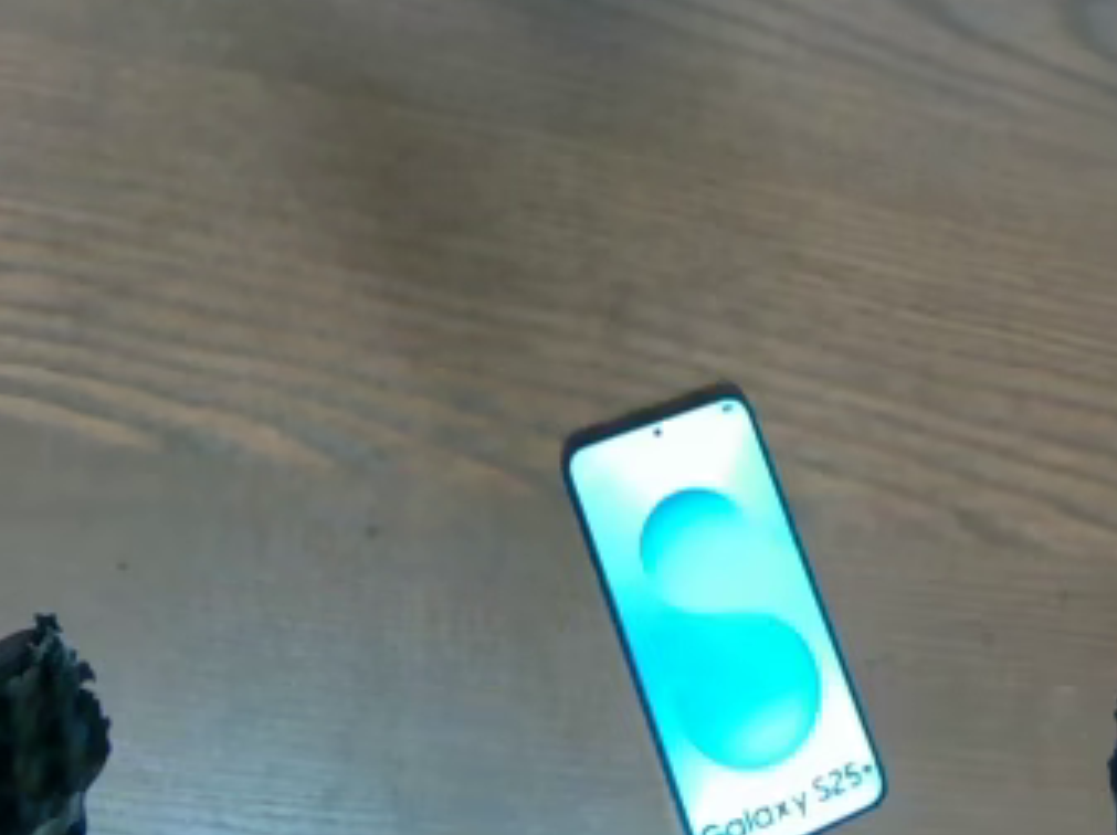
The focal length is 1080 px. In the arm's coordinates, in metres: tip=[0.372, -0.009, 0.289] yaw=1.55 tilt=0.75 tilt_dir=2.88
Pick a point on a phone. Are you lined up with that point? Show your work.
Phone: at (671, 482)
Going straight down, the gripper lands at: (428, 644)
Gap right in the image ≈ 0.085 m
Gap up in the image ≈ 0.058 m
Image right, in the arm's axes = (cos(yaw), sin(yaw)) = (cos(1.55), sin(1.55)) = (0.021, 1.000)
Image up, in the arm's axes = (-sin(yaw), cos(yaw)) = (-1.000, 0.021)
Move = gap right × image right + gap up × image up = 0.085 × (0.021, 1.000) + 0.058 × (-1.000, 0.021) = (-0.056, 0.086) m
New position = tip + move = (0.372, -0.009) + (-0.056, 0.086) = (0.316, 0.077) m
Distance to move = √((-0.056)² + 0.086²) = 0.103 m
Lined up (within 0.02 m)? 0.103 ≥ 0.02, so no
